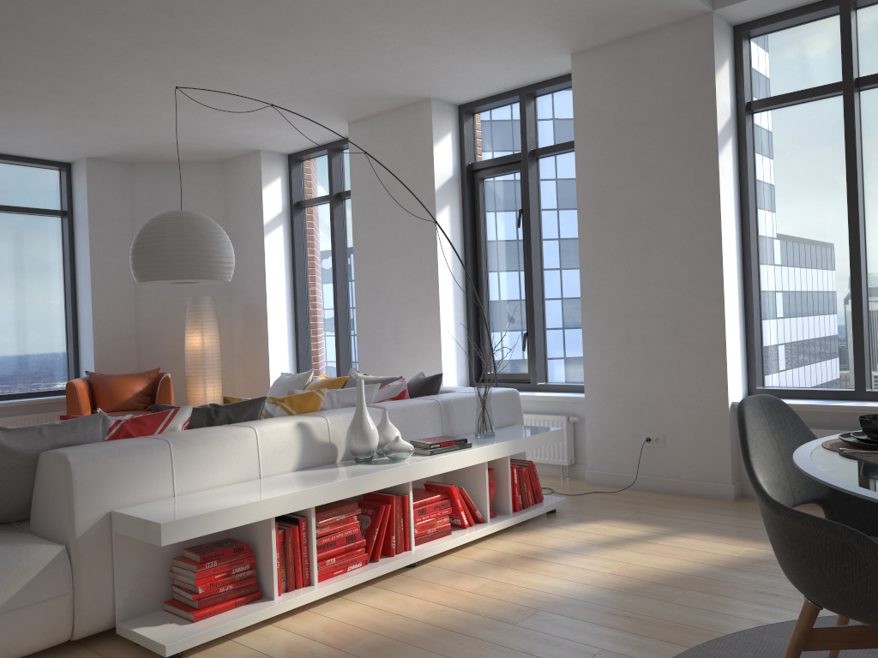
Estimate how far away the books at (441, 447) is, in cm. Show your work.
Edges: (414, 449), (471, 443)
Real span ≈ 30.1 cm
Span in the image = sqrt((471 - 414)^2 + (449 - 443)^2) = 57 px
Focal length ≈ 760 px
Distance = focal length * real span / span in the image = 760 * 30.1 / 57 = 401.3 cm
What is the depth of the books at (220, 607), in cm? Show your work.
Edges: (164, 606), (262, 597)
Real span ≈ 38.7 cm
Span in the image = sqrt((262 - 164)^2 + (606 - 597)^2) = 98 px
Distance = focal length * real span / span in the image = 760 * 38.7 / 98 = 300.1 cm
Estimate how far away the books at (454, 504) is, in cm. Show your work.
Edges: (432, 481), (466, 528)
Real span ≈ 30.2 cm
Span in the image = sqrt((466 - 432)^2 + (528 - 481)^2) = 58 px
Distance = focal length * real span / span in the image = 760 * 30.2 / 58 = 395.7 cm
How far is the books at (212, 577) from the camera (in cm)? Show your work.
Edges: (169, 575), (255, 574)
Real span ≈ 34.2 cm
Span in the image = sqrt((255 - 169)^2 + (575 - 574)^2) = 86 px
Distance = focal length * real span / span in the image = 760 * 34.2 / 86 = 302.2 cm
